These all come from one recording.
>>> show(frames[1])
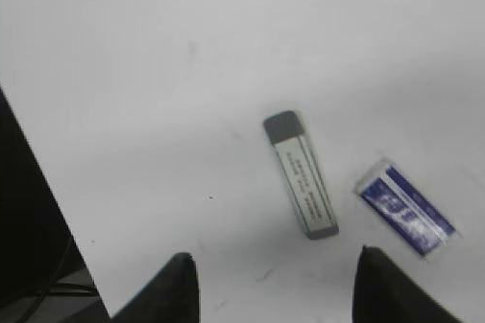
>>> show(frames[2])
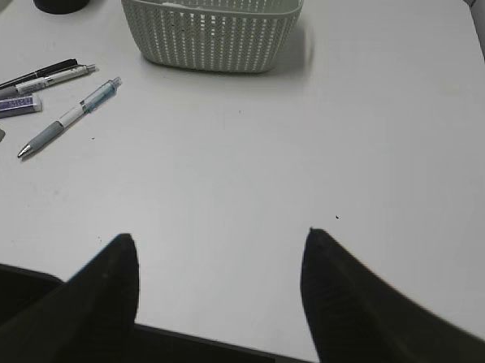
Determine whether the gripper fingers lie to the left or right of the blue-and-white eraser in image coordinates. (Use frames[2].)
right
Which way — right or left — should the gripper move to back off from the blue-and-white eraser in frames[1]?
left
